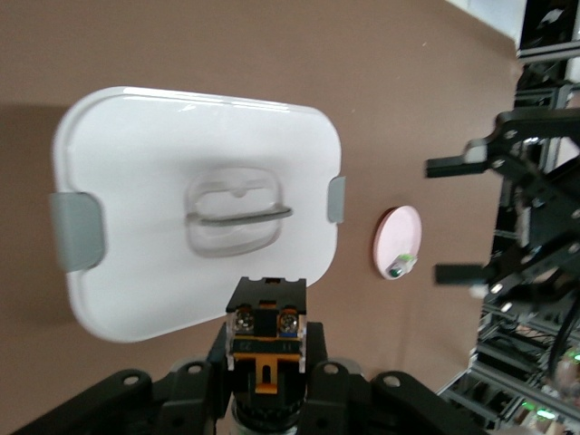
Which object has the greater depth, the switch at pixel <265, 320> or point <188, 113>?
point <188, 113>
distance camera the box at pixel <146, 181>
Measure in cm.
31.5 cm
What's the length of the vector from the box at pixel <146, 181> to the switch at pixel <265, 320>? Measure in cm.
24.2 cm
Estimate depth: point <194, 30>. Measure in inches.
18.5 in
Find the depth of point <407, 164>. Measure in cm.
86.0 cm
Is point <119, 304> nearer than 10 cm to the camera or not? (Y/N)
N
